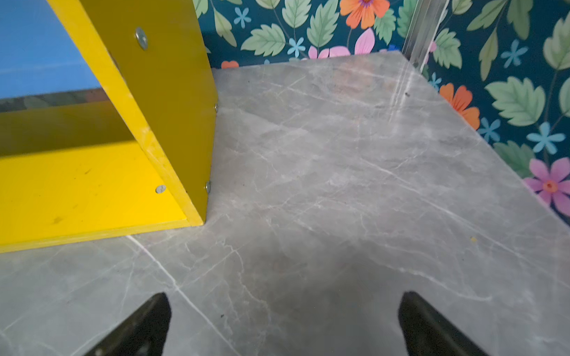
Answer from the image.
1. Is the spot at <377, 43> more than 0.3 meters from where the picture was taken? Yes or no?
Yes
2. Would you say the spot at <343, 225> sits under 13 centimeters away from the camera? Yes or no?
No
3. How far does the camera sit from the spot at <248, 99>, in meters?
0.334 meters
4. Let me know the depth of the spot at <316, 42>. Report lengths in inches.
16.4 inches
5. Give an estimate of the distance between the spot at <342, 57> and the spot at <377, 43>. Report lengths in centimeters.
9.2 centimeters
